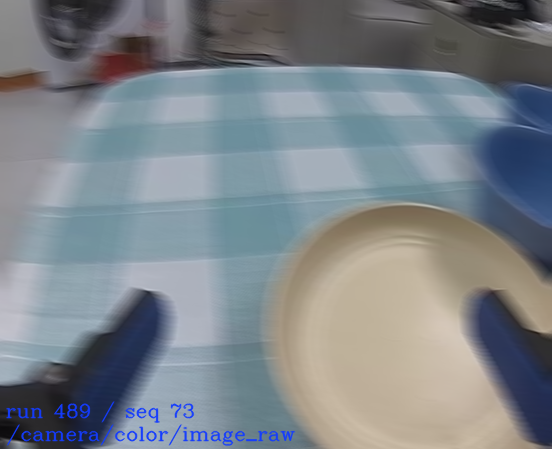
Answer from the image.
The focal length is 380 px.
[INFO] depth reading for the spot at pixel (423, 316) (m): 0.228
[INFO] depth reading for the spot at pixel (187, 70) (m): 0.566
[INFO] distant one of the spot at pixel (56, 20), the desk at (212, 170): spot at pixel (56, 20)
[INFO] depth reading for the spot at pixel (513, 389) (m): 0.076
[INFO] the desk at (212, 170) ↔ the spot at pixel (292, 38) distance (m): 1.600
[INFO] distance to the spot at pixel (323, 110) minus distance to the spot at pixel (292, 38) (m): -1.230
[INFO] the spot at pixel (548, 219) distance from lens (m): 0.298
